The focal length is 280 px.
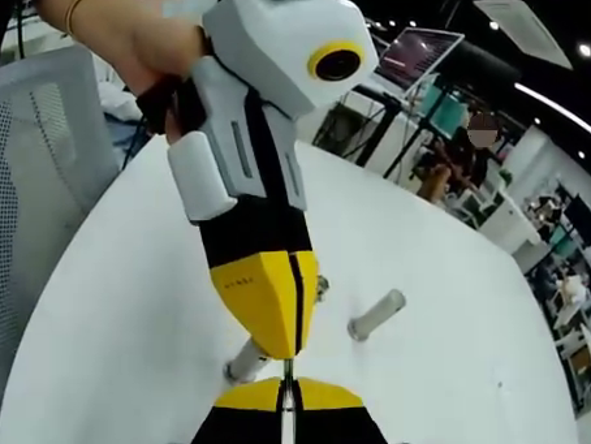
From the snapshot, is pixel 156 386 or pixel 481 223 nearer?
pixel 156 386

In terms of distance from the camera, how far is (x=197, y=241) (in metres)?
0.26

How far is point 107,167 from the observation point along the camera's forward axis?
27.8cm

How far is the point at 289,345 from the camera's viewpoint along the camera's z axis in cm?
9.8

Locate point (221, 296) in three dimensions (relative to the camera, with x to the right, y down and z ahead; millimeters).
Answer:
(-28, 28, 99)

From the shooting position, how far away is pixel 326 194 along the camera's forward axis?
435 millimetres

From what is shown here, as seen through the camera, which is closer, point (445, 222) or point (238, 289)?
point (238, 289)

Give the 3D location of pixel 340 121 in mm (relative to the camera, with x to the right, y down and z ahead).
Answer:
(365, -809, 2103)

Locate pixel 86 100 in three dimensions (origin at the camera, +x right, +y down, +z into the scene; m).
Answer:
(-0.229, -0.148, 0.224)

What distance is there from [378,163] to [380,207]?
1749 mm

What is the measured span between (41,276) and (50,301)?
9.1 centimetres

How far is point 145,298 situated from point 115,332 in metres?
0.04

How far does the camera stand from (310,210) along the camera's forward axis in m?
0.38

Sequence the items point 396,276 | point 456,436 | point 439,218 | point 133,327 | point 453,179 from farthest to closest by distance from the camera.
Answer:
1. point 453,179
2. point 439,218
3. point 396,276
4. point 456,436
5. point 133,327

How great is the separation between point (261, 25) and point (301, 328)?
0.13 meters

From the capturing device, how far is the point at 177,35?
0.11m

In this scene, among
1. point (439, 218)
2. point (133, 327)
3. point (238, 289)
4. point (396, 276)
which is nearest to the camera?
point (238, 289)

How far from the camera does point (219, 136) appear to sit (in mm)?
93

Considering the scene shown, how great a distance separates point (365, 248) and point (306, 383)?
29.2cm

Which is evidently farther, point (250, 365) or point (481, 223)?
point (481, 223)

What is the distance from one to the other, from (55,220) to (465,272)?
2.204 feet

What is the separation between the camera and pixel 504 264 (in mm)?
690

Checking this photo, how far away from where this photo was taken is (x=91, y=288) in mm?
171
